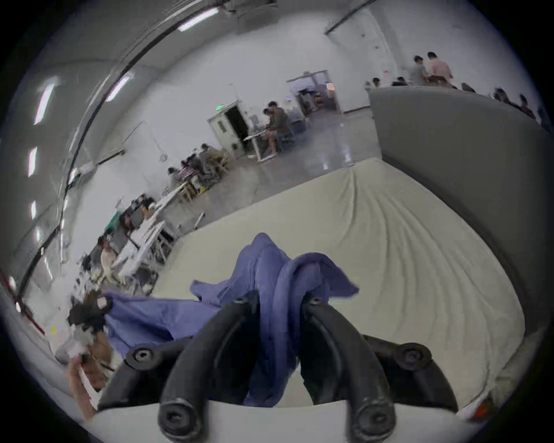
Give me the depth of pixel (306, 176).
Options: 1.61 m | 2.52 m
=> 2.52 m
distance camera pixel (146, 223)
Options: 1.87 m | 1.15 m
=> 1.87 m
Pixel (370, 121) or pixel (168, 153), which one's closer?
Options: pixel (370, 121) | pixel (168, 153)
=> pixel (370, 121)
Report the depth value at pixel (387, 238).
Options: 0.56 m | 0.96 m
=> 0.56 m
Which is farther from the spot the photo was taken from, pixel (248, 182) or pixel (275, 90)?
Options: pixel (275, 90) | pixel (248, 182)
=> pixel (275, 90)
Judging from the image, how far is pixel (306, 176) from pixel (168, 153)?
Options: 13.59 m | 3.64 m | 1.88 m | 7.03 m
=> 7.03 m
